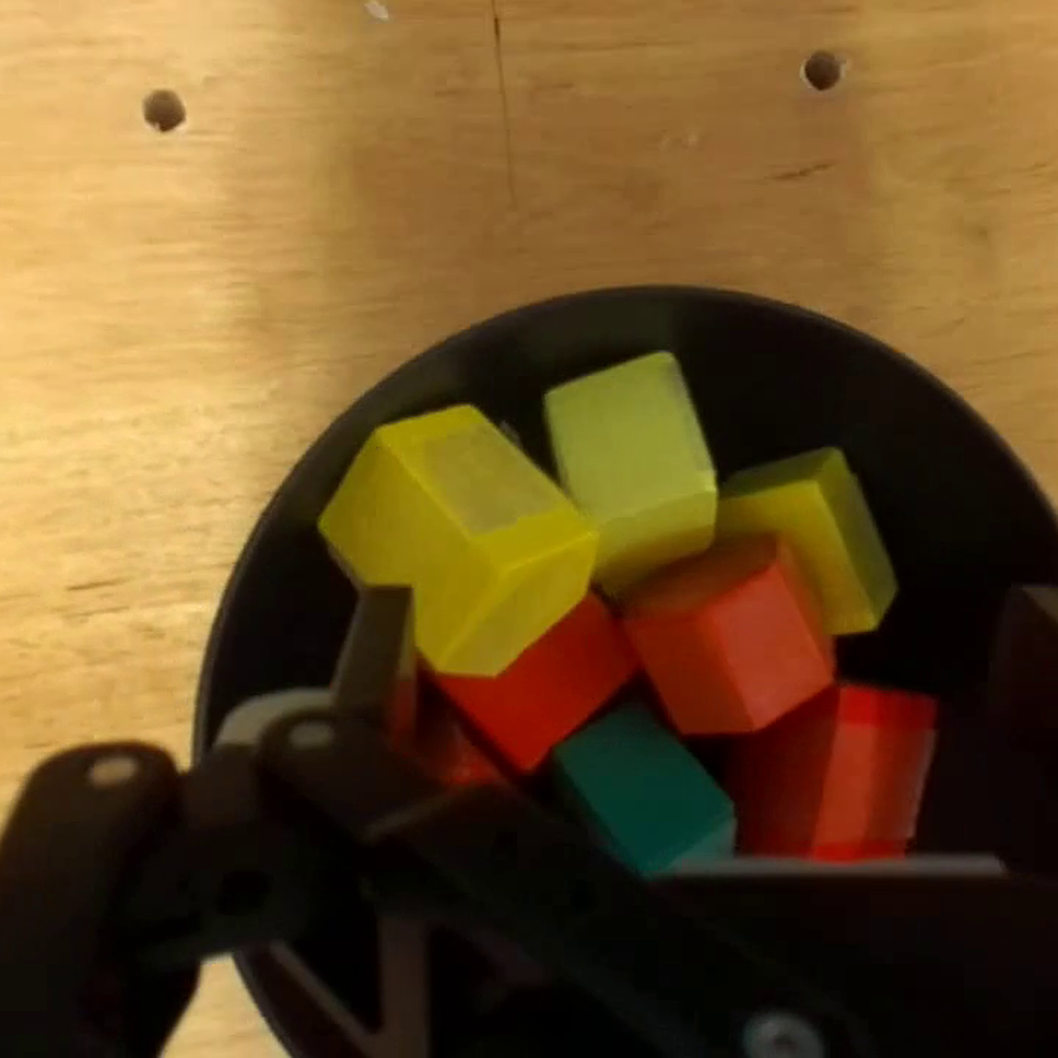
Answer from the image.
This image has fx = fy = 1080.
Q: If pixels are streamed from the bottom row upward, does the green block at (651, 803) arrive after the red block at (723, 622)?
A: No.
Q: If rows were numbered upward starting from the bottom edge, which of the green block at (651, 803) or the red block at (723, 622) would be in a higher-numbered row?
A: The red block.
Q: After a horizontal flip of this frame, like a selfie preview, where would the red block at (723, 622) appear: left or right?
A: Left.
